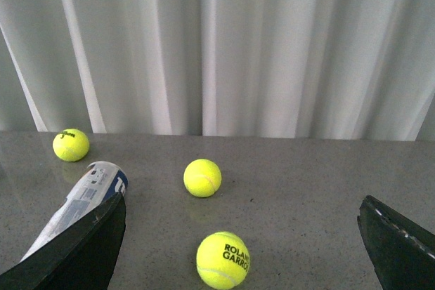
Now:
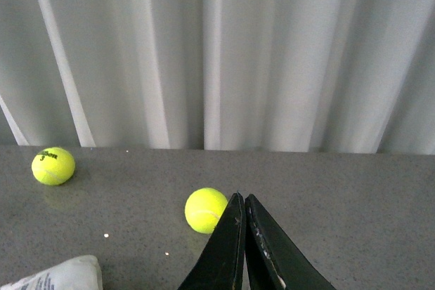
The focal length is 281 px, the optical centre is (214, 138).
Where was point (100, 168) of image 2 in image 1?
[111, 149]
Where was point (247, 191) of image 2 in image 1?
[239, 167]
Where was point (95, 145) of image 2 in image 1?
[106, 131]
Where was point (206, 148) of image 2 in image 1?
[204, 134]
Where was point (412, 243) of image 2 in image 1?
hidden
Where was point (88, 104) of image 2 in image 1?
[101, 94]
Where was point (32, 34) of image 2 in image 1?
[56, 33]
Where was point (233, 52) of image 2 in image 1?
[227, 47]
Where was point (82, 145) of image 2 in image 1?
[94, 132]
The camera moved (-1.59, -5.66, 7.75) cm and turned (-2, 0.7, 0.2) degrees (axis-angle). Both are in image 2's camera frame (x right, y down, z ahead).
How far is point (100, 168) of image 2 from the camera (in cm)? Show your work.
Match in image 1: (111, 149)
Lens distortion: small
With the camera's turn undone = (111, 149) rotated by (2, -0.7, -0.2) degrees = (107, 140)
Disparity in y = 140 - 168 = -28 px
Pixels from centre = 140 - 138 = 2 px
Depth = (focal length · move down - pixels from centre · move ahead) / disparity = (281 · (-5.66) - 2 · 7.75) / (-28) = (-1590.46 - 15.5) / (-28) = -1605.96 / (-28) = 57.4 cm
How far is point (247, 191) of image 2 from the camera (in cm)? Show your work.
Match in image 1: (239, 167)
Lens distortion: small
With the camera's turn undone = (239, 167) rotated by (2, -0.7, -0.2) degrees = (236, 157)
Disparity in y = 157 - 191 = -34 px
Pixels from centre = 157 - 138 = 19 px
Depth = (focal length · move down - pixels from centre · move ahead) / disparity = (281 · (-5.66) - 19 · 7.75) / (-34) = (-1590.46 - 147.25) / (-34) = -1737.71 / (-34) = 51.1 cm
